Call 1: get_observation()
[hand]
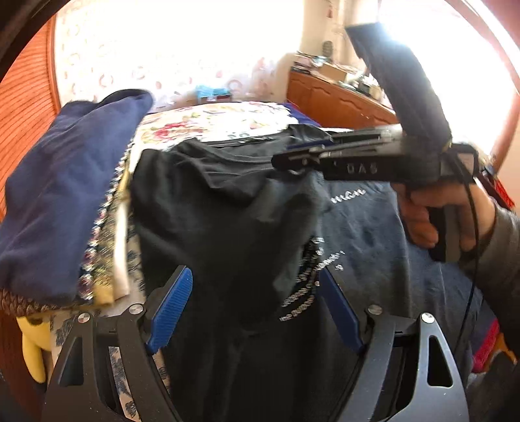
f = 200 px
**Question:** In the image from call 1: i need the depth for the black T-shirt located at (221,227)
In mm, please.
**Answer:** 173

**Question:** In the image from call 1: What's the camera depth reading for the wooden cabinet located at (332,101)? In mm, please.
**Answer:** 1382

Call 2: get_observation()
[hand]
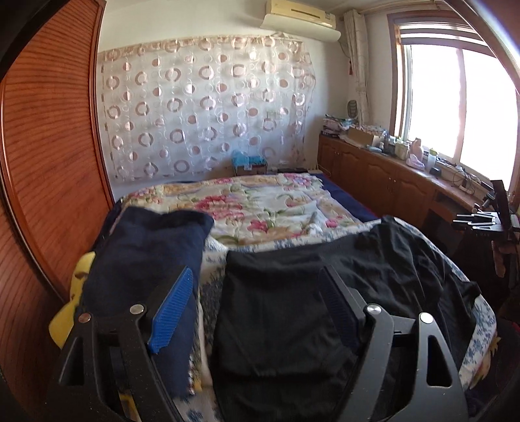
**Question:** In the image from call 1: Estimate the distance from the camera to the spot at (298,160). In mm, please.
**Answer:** 173

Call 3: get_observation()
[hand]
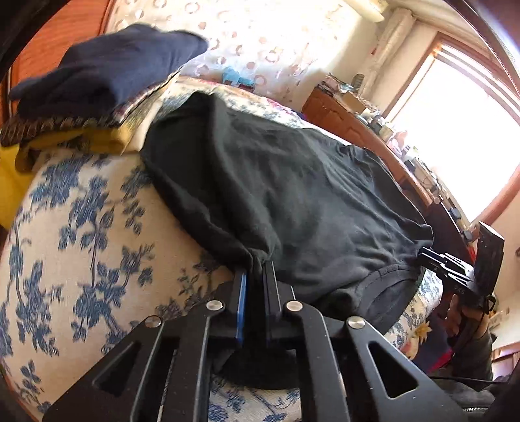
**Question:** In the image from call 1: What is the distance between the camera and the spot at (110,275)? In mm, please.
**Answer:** 111

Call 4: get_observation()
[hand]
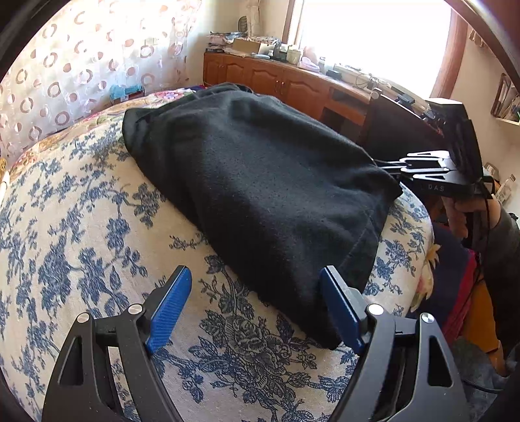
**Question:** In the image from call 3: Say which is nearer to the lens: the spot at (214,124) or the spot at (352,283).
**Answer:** spot at (352,283)

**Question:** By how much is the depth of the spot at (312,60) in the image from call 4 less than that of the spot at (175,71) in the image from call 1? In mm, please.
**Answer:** 200

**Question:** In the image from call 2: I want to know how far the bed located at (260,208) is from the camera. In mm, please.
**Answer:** 1025

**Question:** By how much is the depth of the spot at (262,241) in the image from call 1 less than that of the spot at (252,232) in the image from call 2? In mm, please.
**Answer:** 677

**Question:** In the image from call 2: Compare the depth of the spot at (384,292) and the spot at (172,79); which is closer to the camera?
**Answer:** spot at (384,292)

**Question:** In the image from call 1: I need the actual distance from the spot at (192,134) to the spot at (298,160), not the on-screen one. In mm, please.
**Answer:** 839

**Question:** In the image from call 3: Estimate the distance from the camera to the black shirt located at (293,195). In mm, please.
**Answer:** 175

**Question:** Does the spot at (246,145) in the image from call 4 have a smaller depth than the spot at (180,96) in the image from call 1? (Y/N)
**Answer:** Y

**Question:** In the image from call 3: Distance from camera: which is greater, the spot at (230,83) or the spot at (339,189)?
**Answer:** spot at (230,83)

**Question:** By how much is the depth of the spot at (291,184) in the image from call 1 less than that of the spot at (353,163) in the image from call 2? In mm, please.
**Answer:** 1406

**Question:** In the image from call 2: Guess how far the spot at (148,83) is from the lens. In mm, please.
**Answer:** 1271

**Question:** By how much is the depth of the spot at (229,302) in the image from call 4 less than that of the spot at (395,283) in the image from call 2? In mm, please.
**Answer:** 150

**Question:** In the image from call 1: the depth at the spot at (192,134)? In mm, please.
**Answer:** 861

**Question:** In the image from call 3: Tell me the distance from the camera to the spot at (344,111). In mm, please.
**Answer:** 1472

